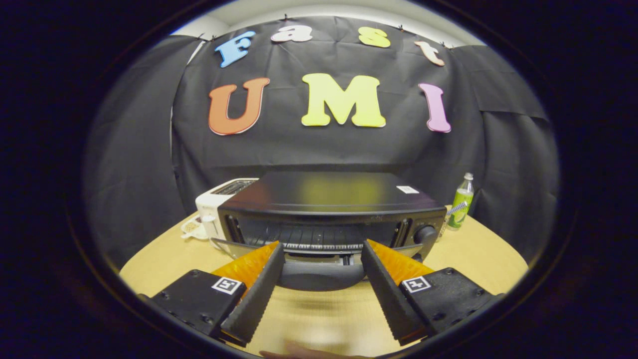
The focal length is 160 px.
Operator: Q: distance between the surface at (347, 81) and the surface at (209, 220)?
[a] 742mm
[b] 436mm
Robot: [a] 742mm
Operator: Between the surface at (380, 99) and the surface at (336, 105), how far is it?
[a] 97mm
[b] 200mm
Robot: [b] 200mm
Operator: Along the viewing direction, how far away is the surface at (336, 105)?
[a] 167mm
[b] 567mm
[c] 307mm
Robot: [b] 567mm
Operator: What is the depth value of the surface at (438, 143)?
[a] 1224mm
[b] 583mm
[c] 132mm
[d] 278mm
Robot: [b] 583mm
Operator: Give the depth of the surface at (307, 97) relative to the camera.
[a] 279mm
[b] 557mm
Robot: [b] 557mm
